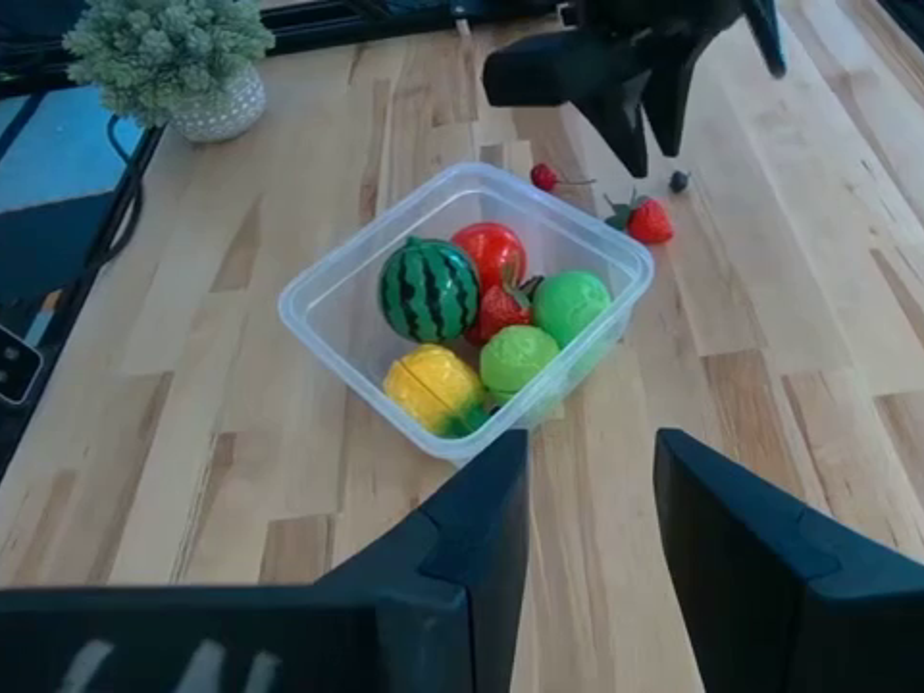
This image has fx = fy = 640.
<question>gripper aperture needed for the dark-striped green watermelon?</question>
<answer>about 0.057 m</answer>
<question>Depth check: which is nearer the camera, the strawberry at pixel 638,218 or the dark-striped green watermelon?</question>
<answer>the dark-striped green watermelon</answer>
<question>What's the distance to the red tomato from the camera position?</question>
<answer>about 0.397 m</answer>
